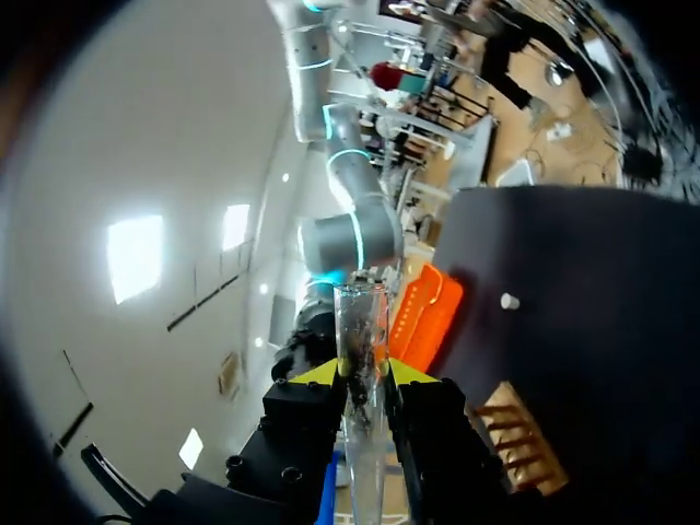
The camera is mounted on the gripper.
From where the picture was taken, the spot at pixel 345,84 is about 4.40 metres away.
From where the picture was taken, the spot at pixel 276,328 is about 5.86 metres away.
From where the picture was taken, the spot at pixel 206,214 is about 2.12 metres away.
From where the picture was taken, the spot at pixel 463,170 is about 2.08 metres away.
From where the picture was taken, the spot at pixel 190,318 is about 2.19 metres away.
